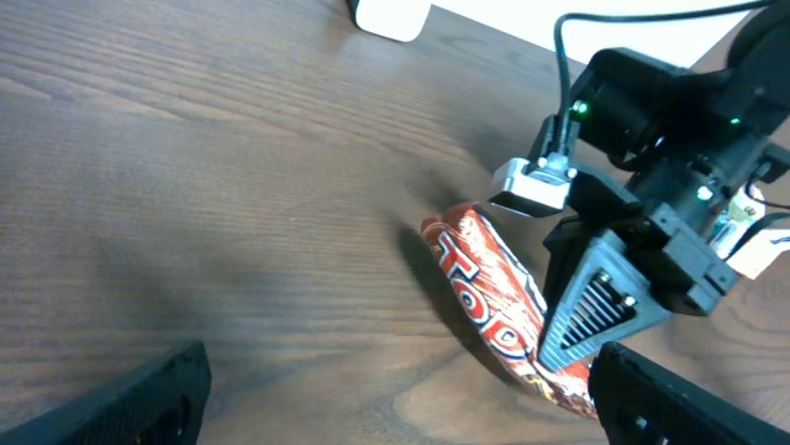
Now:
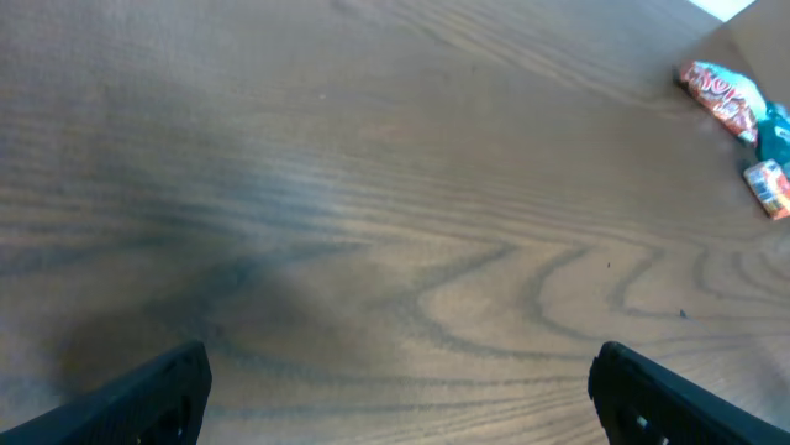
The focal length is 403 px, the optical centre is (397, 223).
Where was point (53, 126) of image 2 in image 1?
[50, 282]
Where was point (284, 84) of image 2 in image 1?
[258, 213]
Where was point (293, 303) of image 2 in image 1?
[272, 423]
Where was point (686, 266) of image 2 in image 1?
[656, 331]
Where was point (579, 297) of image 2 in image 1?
hidden
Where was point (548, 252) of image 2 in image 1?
hidden
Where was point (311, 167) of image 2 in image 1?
[285, 287]
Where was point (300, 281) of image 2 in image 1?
[278, 400]
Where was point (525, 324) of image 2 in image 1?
[501, 414]
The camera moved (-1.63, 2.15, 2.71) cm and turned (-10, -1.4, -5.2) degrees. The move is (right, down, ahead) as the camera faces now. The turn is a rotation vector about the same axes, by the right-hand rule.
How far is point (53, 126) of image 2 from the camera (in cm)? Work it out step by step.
Match in image 1: (50, 282)
Lens distortion: small
With the camera's turn undone = (50, 282) rotated by (10, 1.4, 5.2) degrees = (67, 180)
Parallax in y = 180 − 126 = 54 px
Pixels from centre = 180 − 223 = -43 px
Depth = (focal length × move down − pixels from centre × move ahead) / parallax = (403 × 2.15 − (-43) × 2.71) / 54 = (866.45 − (-116.53)) / 54 = 982.98 / 54 = 18.2 cm
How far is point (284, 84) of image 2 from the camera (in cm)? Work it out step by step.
Match in image 1: (258, 213)
Lens distortion: small
With the camera's turn undone = (258, 213) rotated by (10, 1.4, 5.2) degrees = (271, 130)
Parallax in y = 130 − 84 = 46 px
Pixels from centre = 130 − 223 = -93 px
Depth = (focal length × move down − pixels from centre × move ahead) / parallax = (403 × 2.15 − (-93) × 2.71) / 46 = (866.45 − (-252.03)) / 46 = 1118.48 / 46 = 24.3 cm
